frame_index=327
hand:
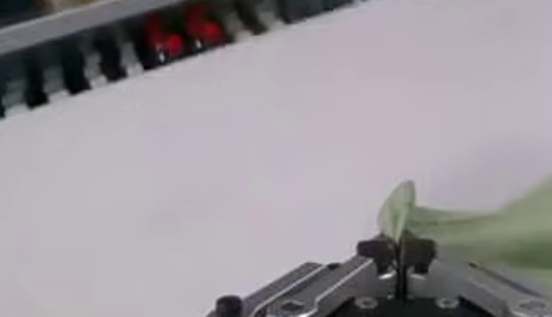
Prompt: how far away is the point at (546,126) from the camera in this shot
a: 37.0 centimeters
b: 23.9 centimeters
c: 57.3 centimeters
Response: a

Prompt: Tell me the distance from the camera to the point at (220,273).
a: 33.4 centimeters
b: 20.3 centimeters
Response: a

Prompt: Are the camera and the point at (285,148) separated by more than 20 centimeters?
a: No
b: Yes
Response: b

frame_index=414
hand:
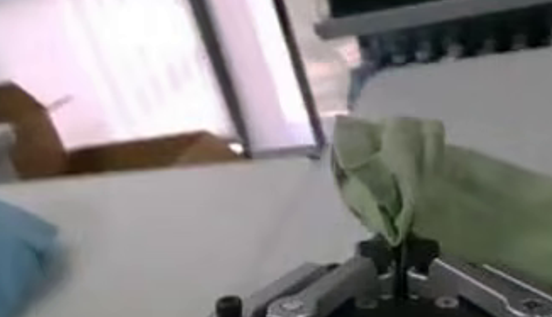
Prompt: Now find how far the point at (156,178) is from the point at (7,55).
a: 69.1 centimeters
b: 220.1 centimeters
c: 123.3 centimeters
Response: b

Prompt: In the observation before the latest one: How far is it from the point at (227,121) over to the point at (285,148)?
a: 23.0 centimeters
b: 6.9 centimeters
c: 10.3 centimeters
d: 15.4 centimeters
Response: b

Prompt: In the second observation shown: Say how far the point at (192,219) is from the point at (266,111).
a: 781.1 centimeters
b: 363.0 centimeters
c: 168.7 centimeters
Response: c

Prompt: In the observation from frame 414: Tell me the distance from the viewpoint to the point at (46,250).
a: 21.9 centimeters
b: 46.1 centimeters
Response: b

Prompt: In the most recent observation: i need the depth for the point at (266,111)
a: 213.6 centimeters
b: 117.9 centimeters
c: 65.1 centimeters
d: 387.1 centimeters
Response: a

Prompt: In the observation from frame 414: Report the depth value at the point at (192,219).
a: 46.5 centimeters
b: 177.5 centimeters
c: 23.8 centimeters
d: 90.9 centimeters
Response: a

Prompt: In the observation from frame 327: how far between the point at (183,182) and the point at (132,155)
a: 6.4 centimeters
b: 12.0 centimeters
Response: a

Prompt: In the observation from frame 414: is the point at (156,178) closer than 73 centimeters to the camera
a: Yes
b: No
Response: a

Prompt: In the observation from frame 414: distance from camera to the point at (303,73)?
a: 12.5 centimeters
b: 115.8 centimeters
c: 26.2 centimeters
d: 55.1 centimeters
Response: b

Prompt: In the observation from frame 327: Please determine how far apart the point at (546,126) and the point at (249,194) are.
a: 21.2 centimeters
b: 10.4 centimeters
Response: a

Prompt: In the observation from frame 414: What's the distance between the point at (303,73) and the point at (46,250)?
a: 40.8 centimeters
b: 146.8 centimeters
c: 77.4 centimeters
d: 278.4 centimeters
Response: c

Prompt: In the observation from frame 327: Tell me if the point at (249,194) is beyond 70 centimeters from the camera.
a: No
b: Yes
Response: a

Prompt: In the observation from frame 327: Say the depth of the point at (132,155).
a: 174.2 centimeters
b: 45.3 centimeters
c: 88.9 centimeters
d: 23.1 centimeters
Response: b

